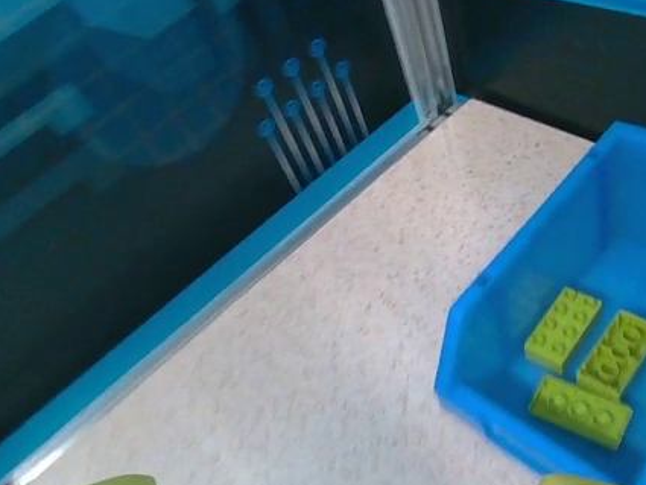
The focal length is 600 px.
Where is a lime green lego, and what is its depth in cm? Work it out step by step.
Location: (554, 341)
Endpoints: (543, 316), (579, 339)
Apparent span = √((579 - 543)² + (339 - 316)²) = 43 px
Physical span ≈ 3.1 cm
Depth = focal length · physical span / apparent span = 600 · 3.1 / 43 = 43.3 cm
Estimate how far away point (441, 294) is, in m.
0.542
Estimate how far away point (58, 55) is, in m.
0.482
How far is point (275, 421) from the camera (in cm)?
51.5
